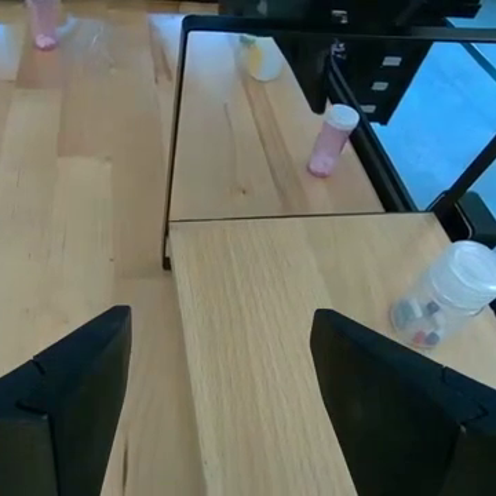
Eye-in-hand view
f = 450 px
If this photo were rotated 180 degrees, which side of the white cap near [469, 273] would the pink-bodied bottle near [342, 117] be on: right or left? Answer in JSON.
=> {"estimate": "right"}
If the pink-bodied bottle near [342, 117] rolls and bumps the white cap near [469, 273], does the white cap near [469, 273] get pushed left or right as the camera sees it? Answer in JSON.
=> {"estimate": "right"}
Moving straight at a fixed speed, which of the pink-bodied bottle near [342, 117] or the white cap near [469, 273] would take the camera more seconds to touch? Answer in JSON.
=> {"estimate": "the pink-bodied bottle"}
